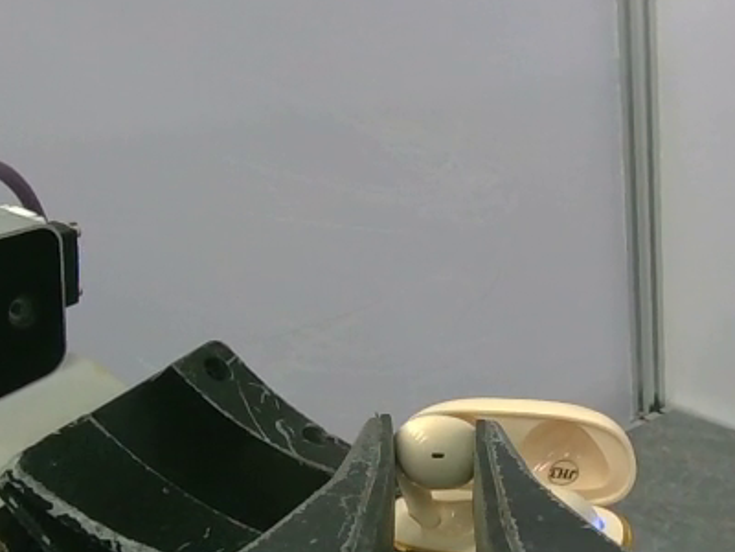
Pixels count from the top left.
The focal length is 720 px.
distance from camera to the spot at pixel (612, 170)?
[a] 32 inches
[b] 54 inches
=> [a] 32 inches
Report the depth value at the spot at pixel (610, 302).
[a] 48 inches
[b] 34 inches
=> [b] 34 inches
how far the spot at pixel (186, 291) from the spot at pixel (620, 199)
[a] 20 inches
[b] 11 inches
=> [a] 20 inches
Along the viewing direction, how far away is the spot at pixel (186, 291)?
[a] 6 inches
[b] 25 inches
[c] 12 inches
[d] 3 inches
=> [b] 25 inches
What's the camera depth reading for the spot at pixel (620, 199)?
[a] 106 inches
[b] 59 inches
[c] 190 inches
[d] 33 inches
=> [d] 33 inches
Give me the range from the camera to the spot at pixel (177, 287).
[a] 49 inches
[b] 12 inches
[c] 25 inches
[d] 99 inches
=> [c] 25 inches
